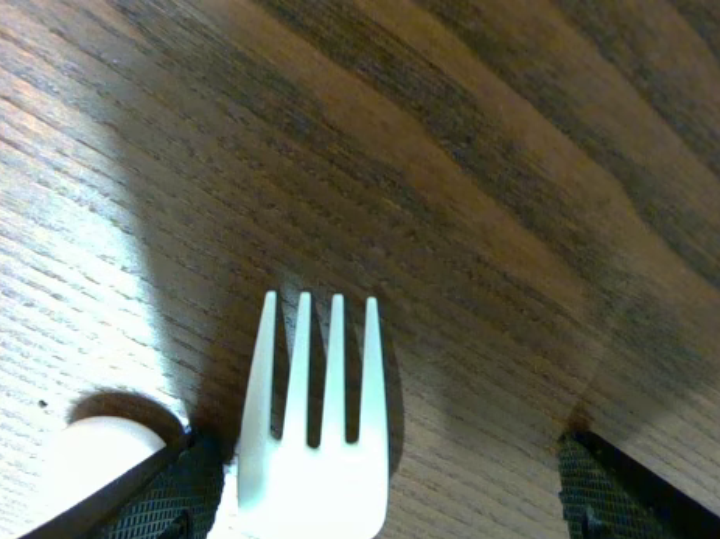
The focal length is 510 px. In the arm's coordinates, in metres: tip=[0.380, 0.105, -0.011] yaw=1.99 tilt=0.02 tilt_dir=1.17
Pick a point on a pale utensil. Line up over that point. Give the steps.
Pale utensil: at (313, 490)
Spot straight below the gripper: (377, 458)
Error right in the picture ≈ -0.011 m
Error up in the picture ≈ 0.002 m
Picture right, in the arm's axes = (cos(yaw), sin(yaw)) = (cos(1.99), sin(1.99)) = (-0.407, 0.913)
Picture up, in the arm's axes = (-sin(yaw), cos(yaw)) = (-0.913, -0.407)
Move = error right × picture right + error up × picture up = -0.011 × (-0.407, 0.913) + 0.002 × (-0.913, -0.407) = (0.003, -0.011) m
Goal = tip + move = (0.380, 0.105) + (0.003, -0.011) = (0.383, 0.094) m
Distance to move = √(0.003² + (-0.011)²) = 0.011 m
Lined up already (within 0.02 m)? 0.011 < 0.02, so yes
